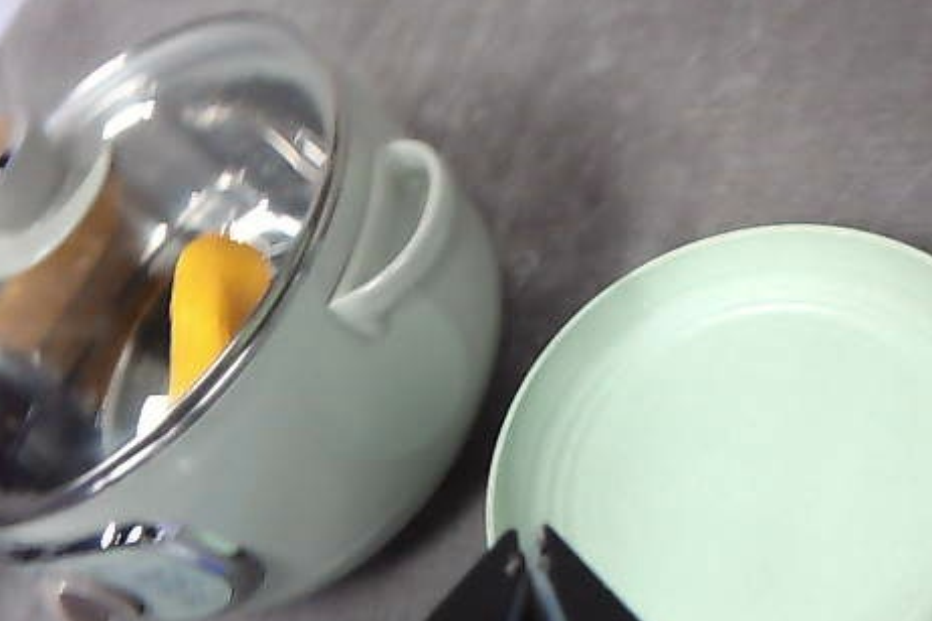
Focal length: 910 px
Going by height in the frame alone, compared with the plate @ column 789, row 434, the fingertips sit lower.
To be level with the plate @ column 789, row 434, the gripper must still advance 7.5 inches.
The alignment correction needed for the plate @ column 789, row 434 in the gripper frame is 3.8 inches to the right and 2.7 inches down.
